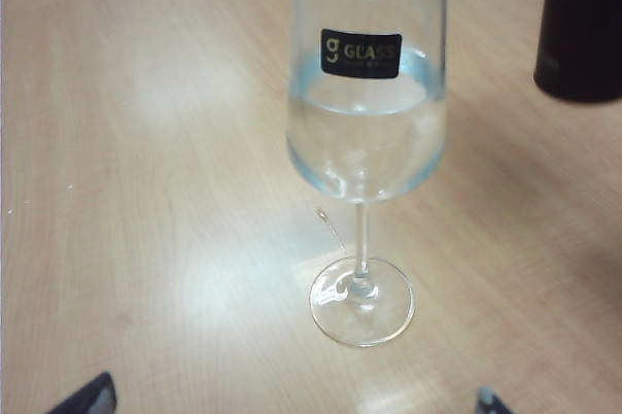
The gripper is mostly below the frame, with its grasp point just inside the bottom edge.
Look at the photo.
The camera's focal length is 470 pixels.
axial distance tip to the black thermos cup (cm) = 22.4
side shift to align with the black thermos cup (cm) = 15.6 right
